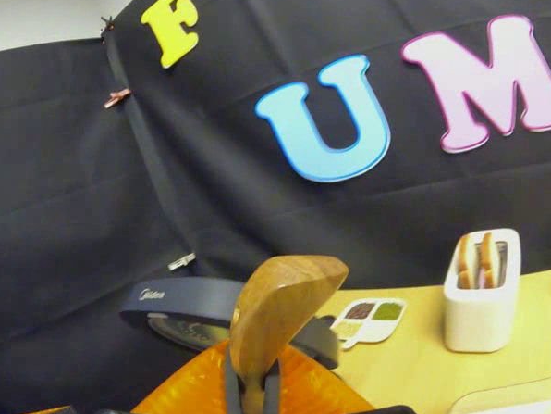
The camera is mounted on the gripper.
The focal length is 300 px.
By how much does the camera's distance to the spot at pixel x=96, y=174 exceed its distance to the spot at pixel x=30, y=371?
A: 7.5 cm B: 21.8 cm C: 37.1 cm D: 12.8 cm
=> C
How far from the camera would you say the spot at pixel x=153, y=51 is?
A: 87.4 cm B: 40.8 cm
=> A
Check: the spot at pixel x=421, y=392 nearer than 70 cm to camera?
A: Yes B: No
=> A
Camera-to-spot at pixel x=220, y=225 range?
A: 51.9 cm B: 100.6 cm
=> B
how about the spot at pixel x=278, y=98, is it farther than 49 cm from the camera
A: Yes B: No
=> A
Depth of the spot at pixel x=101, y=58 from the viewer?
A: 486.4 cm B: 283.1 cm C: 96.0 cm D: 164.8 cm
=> C
